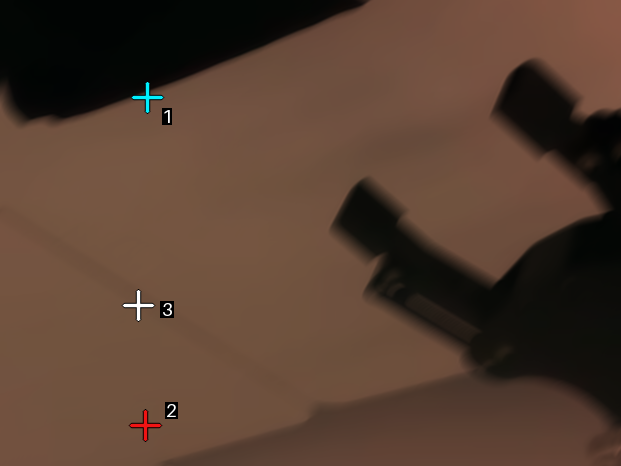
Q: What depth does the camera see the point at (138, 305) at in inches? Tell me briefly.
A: It's roughly 25.0 inches from the lens.
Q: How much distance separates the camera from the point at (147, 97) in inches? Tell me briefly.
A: Roughly 18.0 inches from the viewpoint.
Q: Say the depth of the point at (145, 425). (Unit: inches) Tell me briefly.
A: Estimated at 32.1 inches.
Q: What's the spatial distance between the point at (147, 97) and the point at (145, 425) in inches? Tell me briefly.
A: 16.8 inches or so.
